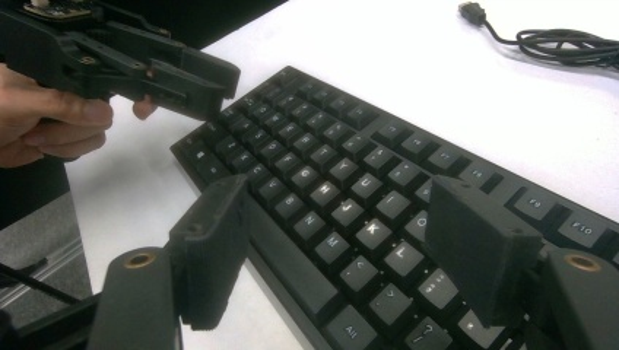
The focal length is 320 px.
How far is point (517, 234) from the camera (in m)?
0.07
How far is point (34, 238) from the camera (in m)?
1.19
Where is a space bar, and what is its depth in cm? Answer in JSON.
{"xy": [313, 290], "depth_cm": 14.6}
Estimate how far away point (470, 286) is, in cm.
7.7
